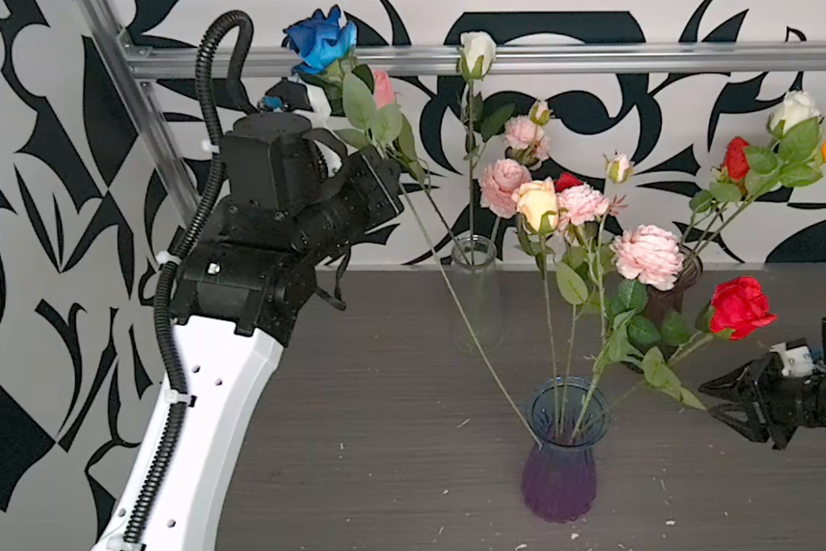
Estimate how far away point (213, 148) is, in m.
0.48
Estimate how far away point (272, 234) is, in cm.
50.4
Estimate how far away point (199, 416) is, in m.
0.44
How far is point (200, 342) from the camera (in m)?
0.46
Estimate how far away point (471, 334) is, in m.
0.73
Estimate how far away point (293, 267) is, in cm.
48.7
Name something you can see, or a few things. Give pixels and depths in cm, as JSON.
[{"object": "clear glass vase", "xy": [476, 287], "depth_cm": 104.7}]
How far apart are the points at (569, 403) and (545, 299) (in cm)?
14.4
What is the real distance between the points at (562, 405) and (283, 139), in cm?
47.1
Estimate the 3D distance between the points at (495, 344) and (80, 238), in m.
0.62
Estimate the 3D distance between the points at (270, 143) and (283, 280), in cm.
9.7
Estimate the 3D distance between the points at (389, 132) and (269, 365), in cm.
31.0
